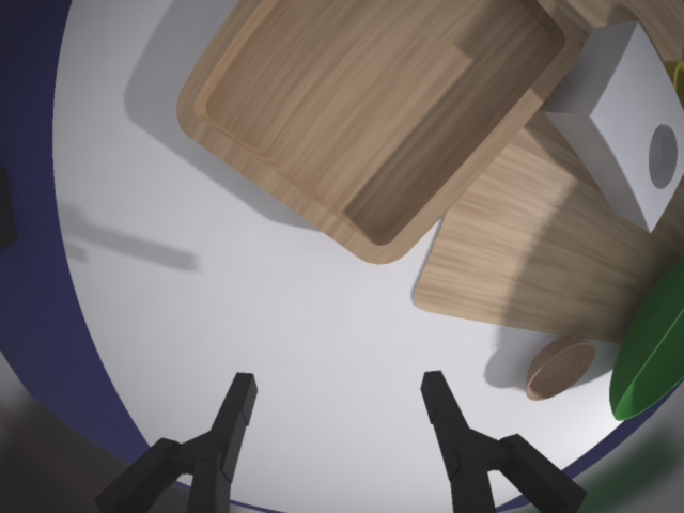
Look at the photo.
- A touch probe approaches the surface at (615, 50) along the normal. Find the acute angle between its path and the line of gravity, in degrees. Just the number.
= 90
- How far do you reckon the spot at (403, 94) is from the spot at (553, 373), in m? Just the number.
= 0.228
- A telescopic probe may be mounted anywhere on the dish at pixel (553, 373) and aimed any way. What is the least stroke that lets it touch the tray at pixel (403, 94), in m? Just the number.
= 0.134
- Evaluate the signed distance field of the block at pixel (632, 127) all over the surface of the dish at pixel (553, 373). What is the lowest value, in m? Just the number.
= 0.087
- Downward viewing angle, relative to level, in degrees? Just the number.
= 62
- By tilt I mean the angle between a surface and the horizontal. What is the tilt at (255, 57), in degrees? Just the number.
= 0
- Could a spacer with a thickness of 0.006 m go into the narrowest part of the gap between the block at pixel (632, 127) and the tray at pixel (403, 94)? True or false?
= True.
